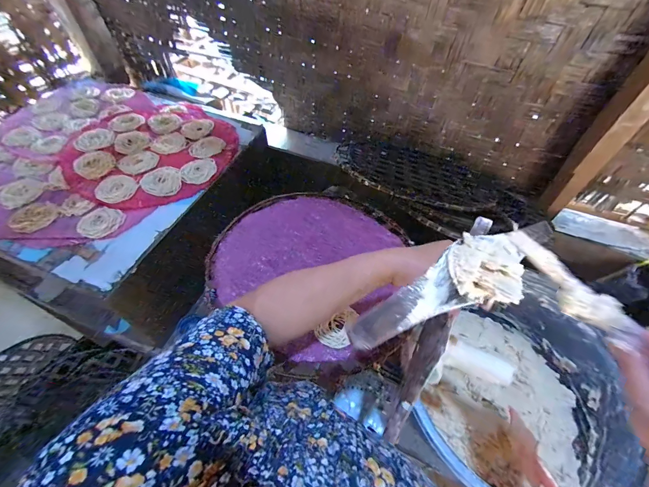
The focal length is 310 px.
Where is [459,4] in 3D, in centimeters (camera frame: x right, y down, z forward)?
(26.4, -46.8, 60.2)

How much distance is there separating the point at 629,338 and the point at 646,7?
1.896ft

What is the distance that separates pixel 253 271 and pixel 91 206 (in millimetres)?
339

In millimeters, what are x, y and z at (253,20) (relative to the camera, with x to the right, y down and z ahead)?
(-190, -598, 825)

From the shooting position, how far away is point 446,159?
865mm

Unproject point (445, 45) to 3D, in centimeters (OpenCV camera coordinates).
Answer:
(26.4, -43.1, 66.9)

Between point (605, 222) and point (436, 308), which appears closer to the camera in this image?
point (436, 308)

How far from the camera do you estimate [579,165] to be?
658 millimetres

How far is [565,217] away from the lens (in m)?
0.82

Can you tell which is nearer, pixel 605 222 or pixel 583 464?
pixel 583 464

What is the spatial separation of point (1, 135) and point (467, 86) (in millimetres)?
1084

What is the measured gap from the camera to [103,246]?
1.776 ft

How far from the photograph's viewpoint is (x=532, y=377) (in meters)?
0.58

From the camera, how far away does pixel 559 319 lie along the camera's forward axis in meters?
0.65

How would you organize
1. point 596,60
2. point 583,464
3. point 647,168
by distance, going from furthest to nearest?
point 647,168
point 596,60
point 583,464

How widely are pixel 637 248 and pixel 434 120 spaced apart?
0.58m

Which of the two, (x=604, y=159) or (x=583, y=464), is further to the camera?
(x=604, y=159)

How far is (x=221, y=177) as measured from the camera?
2.186 feet

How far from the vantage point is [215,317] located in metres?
0.33

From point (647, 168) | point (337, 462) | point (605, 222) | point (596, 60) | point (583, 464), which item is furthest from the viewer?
point (605, 222)

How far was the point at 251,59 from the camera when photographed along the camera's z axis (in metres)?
0.90

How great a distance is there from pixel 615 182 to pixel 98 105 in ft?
4.41

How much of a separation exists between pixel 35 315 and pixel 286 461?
122.4 centimetres
